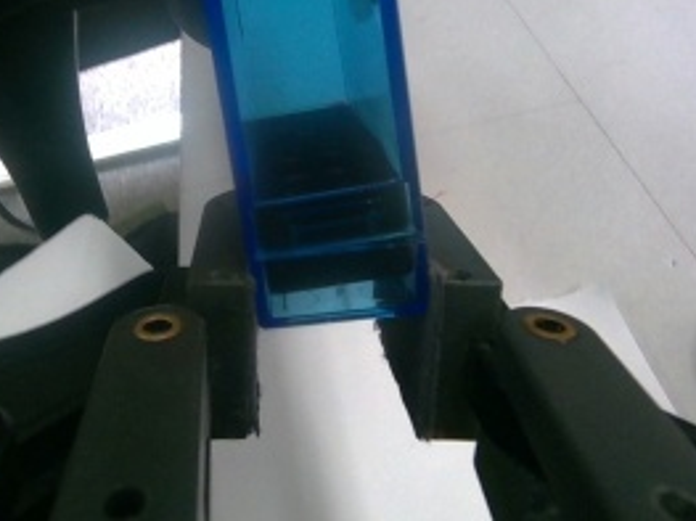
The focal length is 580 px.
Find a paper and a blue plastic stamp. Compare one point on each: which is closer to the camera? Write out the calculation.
Paper: pixel (86, 263), depth ≈ 30.5 cm
Blue plastic stamp: pixel (316, 104), depth ≈ 8.5 cm
Compare the depths: 8.5 < 30.5
Closer: blue plastic stamp
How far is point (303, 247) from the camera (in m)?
0.082
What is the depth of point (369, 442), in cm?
19.3
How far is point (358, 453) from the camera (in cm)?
19.2
